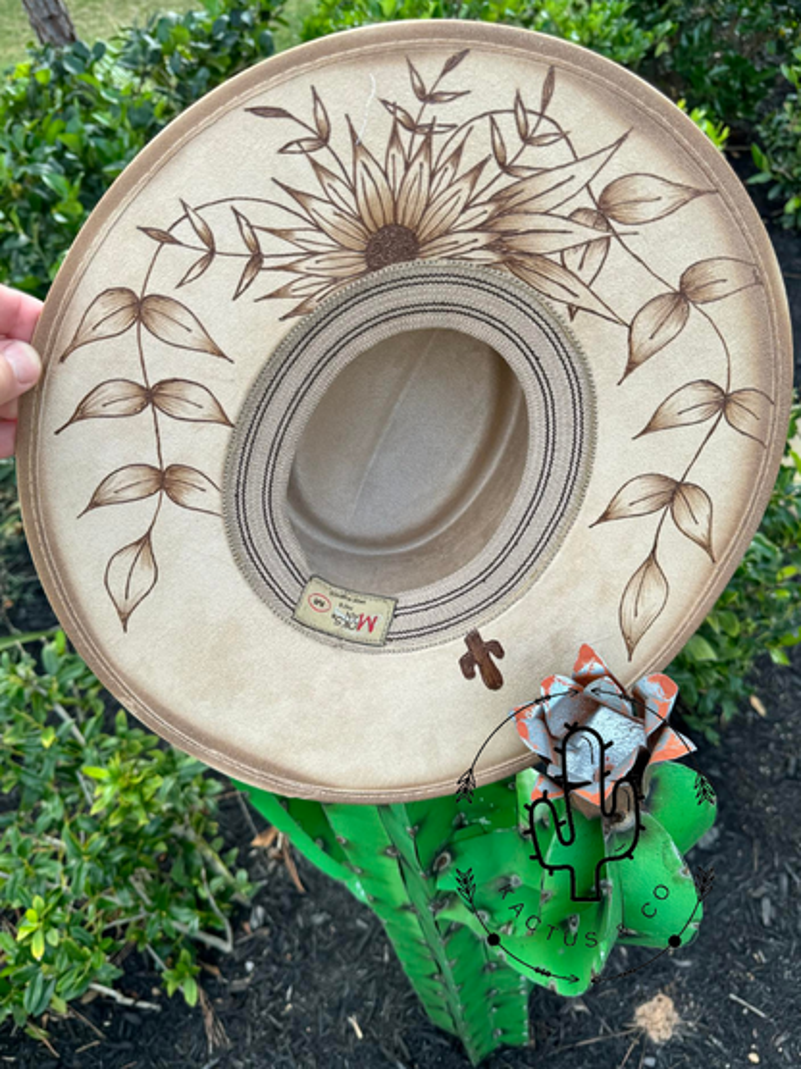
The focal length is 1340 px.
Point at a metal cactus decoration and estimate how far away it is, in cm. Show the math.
Location: (528, 856)
Edges: (386, 929), (697, 775)
Size in pixels = √((697 - 386)² + (929 - 775)²) = 347 px
Actual size ≈ 18.6 cm
Distance from the camera = focal length · actual size / size in pixels = 1340 · 18.6 / 347 = 71.8 cm
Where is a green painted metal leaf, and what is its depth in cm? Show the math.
Location: (657, 890)
Edges: (649, 813), (661, 946)
Size in pixels = √((661 - 649)² + (946 - 813)²) = 134 px
Actual size ≈ 6.8 cm
Distance from the camera = focal length · actual size / size in pixels = 1340 · 6.8 / 134 = 68.0 cm
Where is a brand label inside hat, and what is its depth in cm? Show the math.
Location: (345, 613)
Edges: (299, 601), (389, 623)
Size in pixels = √((389 - 299)² + (623 - 601)²) = 93 px
Actual size ≈ 5.1 cm
Distance from the camera = focal length · actual size / size in pixels = 1340 · 5.1 / 93 = 73.5 cm
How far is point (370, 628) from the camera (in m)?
0.741
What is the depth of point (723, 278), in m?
0.676
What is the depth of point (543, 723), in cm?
69.0
